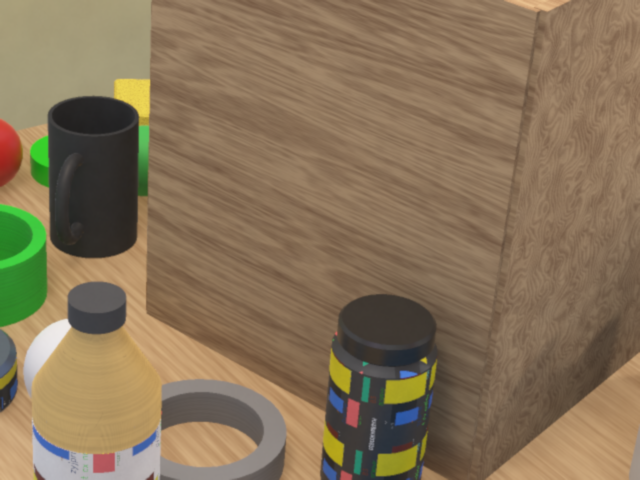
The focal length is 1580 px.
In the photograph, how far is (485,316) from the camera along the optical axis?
928mm

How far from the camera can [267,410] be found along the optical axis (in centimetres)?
100.6

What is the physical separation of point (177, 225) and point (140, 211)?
18.8 centimetres

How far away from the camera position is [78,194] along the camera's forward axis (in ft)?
3.823

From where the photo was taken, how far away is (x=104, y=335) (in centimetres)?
80.9

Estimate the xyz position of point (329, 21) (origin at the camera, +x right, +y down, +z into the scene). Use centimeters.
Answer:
(0.6, -12.7, 92.2)

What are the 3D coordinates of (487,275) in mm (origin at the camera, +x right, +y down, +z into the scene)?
(97, 21, 915)

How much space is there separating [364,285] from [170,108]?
0.586ft

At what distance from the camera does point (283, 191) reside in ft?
3.275

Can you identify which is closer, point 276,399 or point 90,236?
point 276,399

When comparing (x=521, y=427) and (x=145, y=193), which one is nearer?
(x=521, y=427)

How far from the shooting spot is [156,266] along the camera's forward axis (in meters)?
1.107

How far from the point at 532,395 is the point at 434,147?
19.6 centimetres

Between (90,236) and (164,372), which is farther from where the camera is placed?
(90,236)

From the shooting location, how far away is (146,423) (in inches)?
32.62

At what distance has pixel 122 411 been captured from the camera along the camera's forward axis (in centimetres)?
81.5

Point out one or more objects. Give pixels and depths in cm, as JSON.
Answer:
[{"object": "jar", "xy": [379, 390], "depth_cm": 91.3}]

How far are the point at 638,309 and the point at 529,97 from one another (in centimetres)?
29.7
